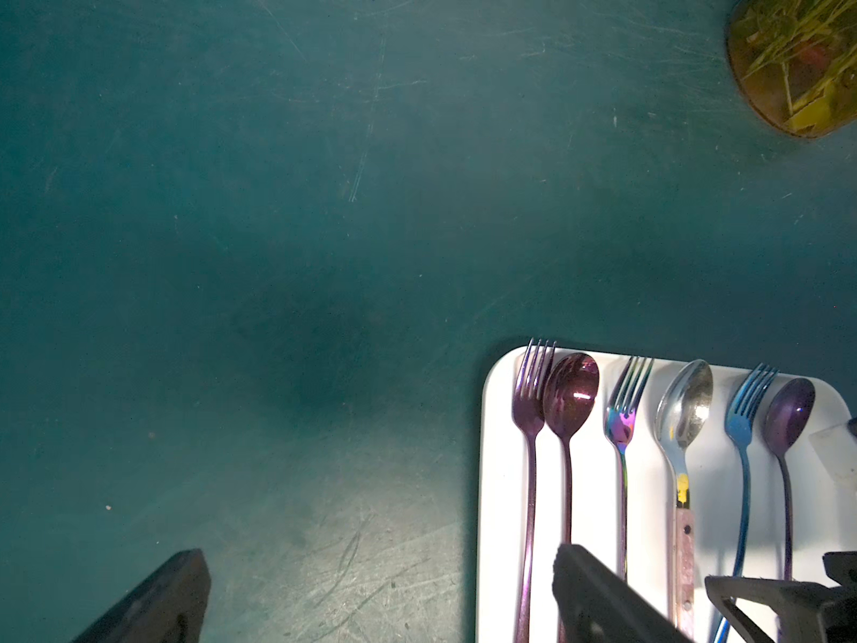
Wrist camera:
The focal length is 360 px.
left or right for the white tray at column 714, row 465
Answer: right
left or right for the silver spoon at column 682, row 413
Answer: right
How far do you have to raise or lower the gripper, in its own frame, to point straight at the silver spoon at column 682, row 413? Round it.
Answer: down 7 centimetres
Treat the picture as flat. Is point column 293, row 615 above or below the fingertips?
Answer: below
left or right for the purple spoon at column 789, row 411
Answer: right
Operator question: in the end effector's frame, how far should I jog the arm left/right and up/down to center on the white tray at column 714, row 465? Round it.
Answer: right 25 centimetres, down 11 centimetres
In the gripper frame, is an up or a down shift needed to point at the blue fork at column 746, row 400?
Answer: down
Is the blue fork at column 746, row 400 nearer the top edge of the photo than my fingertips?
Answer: yes
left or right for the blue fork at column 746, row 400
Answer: right
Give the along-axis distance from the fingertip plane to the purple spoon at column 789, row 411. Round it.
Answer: 16 centimetres
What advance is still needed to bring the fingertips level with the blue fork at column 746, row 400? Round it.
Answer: 16 centimetres
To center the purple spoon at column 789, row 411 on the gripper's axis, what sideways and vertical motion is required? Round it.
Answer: right 31 centimetres, down 8 centimetres
